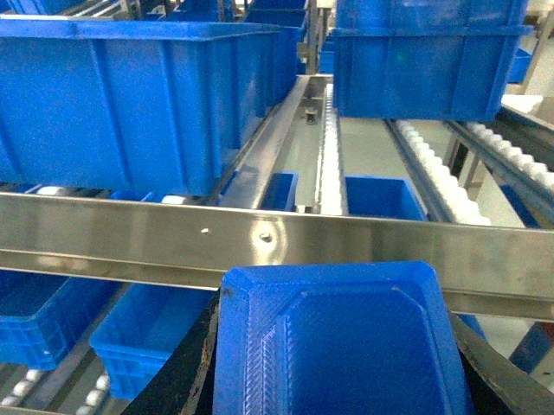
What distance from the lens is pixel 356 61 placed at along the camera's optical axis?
0.692 meters

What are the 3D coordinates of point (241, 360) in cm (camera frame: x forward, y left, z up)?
(6.4, 0.8, -2.6)

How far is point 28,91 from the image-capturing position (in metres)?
0.348

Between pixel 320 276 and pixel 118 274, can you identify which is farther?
pixel 118 274

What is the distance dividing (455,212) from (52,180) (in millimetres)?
457

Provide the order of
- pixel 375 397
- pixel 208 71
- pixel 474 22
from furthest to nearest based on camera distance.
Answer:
pixel 474 22 → pixel 208 71 → pixel 375 397

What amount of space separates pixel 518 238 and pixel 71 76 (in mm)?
429

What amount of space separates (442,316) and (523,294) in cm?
31.3

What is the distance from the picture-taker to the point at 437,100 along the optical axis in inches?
27.76

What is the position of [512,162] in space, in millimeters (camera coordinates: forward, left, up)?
(560, -364, 88)

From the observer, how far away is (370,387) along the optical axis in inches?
2.46

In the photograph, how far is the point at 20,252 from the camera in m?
0.372

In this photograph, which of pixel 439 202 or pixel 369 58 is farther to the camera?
pixel 369 58

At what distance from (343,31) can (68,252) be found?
59.8 centimetres

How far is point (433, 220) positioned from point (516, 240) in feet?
0.383

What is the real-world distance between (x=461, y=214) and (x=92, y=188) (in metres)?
0.412

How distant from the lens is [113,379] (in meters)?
0.704

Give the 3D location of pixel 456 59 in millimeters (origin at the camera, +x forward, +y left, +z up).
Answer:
(661, -324, 299)

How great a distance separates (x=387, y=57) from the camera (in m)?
0.678

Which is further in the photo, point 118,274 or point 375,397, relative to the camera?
point 118,274

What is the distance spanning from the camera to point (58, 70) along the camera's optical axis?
331mm

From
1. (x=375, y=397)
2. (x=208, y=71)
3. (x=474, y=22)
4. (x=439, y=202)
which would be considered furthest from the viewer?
(x=474, y=22)

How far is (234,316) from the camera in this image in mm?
68
